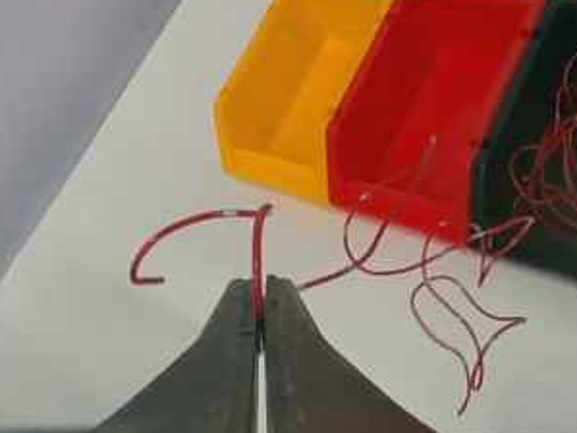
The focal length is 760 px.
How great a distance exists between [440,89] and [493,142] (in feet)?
0.470

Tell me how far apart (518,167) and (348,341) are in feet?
0.580

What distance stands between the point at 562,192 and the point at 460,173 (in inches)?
3.61

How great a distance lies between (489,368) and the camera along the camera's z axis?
510 millimetres

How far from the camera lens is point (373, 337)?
561 millimetres

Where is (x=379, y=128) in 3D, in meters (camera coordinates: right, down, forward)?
(0.073, -0.071, 0.609)

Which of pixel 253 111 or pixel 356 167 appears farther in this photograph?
pixel 253 111

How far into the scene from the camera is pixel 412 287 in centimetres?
56.2

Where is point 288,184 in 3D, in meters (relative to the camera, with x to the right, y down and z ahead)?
(0.000, -0.027, 0.625)

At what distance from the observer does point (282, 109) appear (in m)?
0.697

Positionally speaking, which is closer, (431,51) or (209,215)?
(431,51)

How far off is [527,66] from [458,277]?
0.155 meters

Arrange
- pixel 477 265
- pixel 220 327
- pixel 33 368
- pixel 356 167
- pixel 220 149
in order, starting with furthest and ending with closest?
1. pixel 33 368
2. pixel 220 149
3. pixel 356 167
4. pixel 477 265
5. pixel 220 327

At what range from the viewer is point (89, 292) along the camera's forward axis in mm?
725

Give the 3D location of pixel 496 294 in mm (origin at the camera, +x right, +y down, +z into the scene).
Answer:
(145, 54, 529)

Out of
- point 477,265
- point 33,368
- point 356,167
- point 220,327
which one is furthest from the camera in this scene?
point 33,368

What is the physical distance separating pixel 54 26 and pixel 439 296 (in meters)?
0.533

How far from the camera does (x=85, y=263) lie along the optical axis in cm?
74.4

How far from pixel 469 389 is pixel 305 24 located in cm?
36.1

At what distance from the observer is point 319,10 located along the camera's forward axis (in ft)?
2.226

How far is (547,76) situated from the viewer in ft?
1.731

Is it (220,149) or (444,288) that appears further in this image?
(220,149)

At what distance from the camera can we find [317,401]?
8.6 cm
